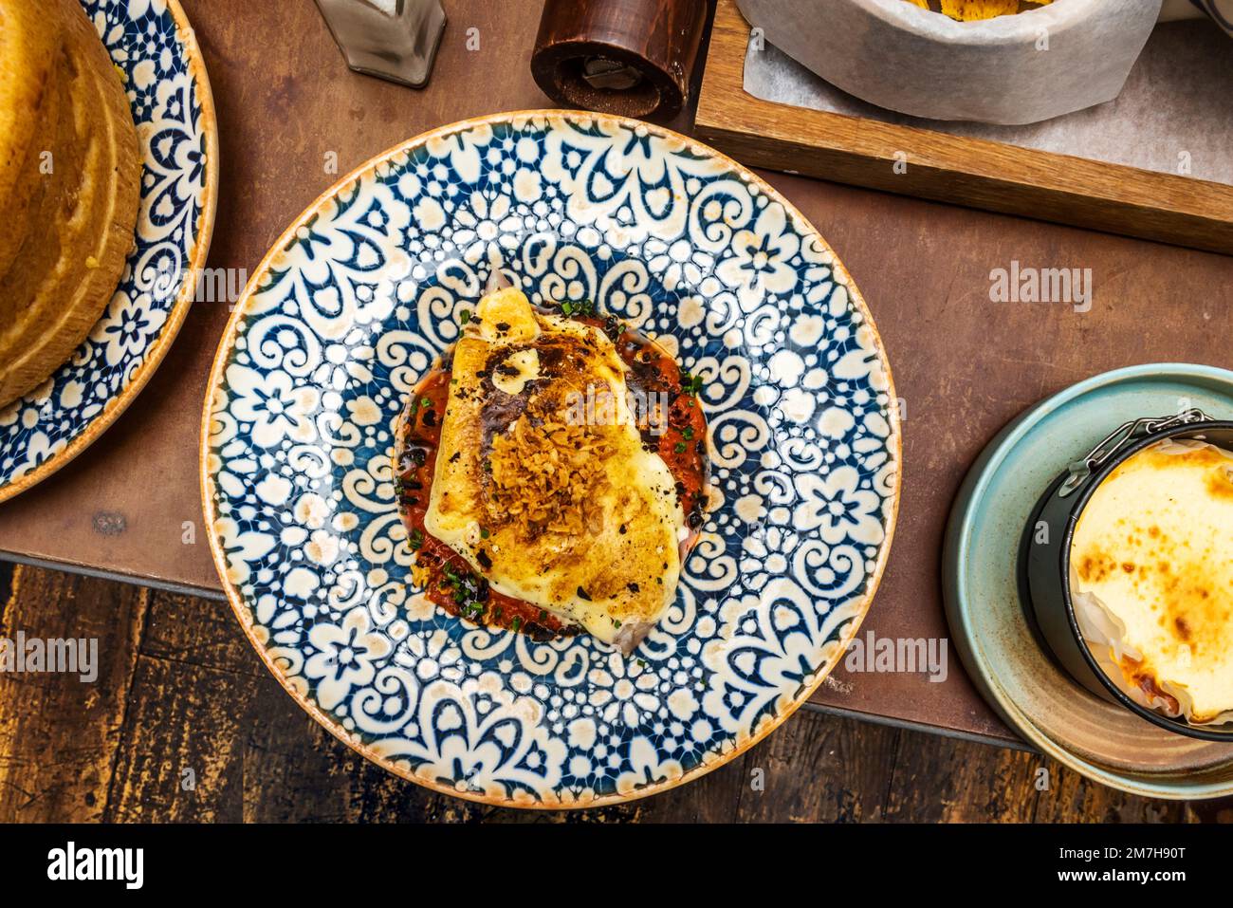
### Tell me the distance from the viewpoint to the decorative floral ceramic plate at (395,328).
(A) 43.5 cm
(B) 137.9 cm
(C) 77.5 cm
(A)

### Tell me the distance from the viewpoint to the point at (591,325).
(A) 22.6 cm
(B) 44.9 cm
(B)

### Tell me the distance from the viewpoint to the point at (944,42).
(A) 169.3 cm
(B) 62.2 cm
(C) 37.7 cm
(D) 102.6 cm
(C)

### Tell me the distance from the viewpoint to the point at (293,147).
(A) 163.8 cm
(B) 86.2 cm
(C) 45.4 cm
(C)

